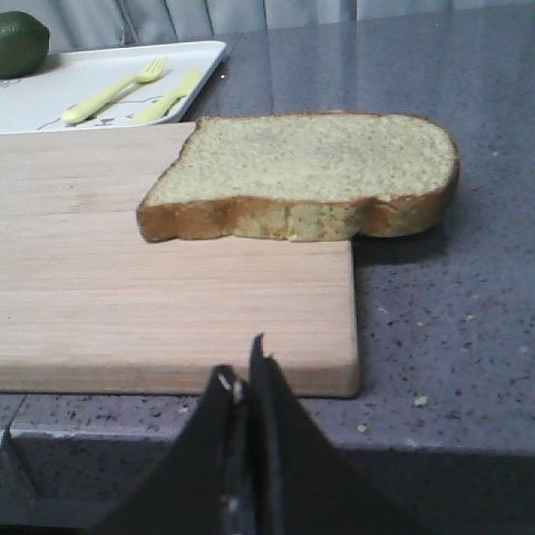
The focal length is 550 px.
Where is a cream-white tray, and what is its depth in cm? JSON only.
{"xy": [29, 100], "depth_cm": 54.0}
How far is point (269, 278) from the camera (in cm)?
22.3
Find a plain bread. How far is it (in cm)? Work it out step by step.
Position in the image: (302, 173)
Edges: (158, 178), (457, 176)
Apparent size = sqrt((457 - 158)**2 + (178 - 176)**2) = 299 px
Actual size ~ 14.0 cm
Depth = focal length * actual size / apparent size = 550 * 14.0 / 299 = 25.8 cm
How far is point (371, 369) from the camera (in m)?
0.195
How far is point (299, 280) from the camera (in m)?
0.219
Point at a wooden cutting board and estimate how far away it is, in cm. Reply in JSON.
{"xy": [51, 269], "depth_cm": 24.8}
